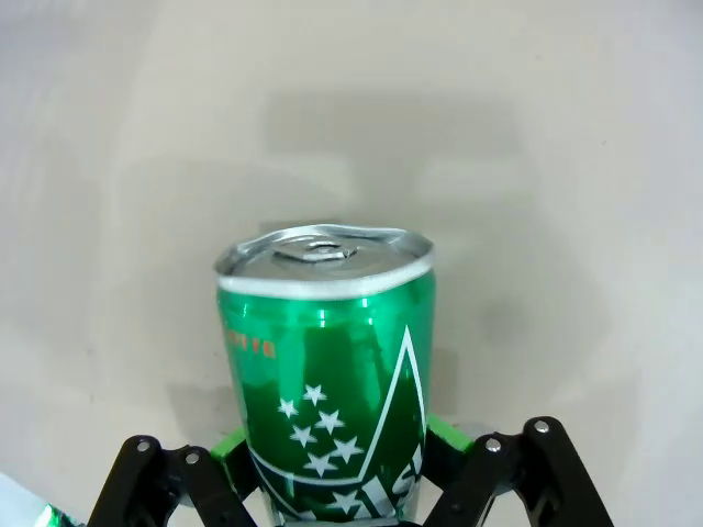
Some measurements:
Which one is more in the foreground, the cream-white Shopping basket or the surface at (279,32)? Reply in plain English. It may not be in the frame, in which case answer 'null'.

null

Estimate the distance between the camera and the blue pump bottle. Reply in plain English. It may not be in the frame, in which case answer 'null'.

null

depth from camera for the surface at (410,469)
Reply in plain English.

The surface at (410,469) is at a depth of 92 millimetres.

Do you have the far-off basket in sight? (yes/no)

no

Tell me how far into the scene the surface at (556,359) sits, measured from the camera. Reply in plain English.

The depth of the surface at (556,359) is 138 millimetres.

